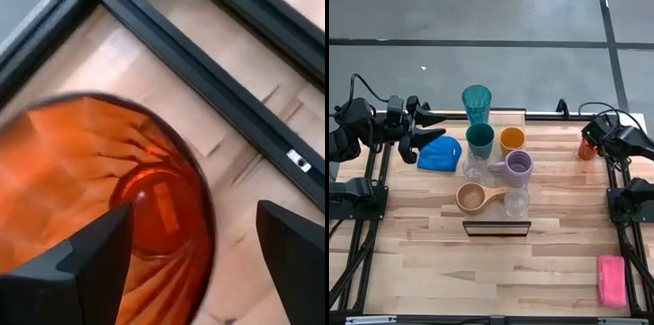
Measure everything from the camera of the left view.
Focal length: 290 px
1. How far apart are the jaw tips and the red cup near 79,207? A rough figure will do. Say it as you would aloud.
five inches
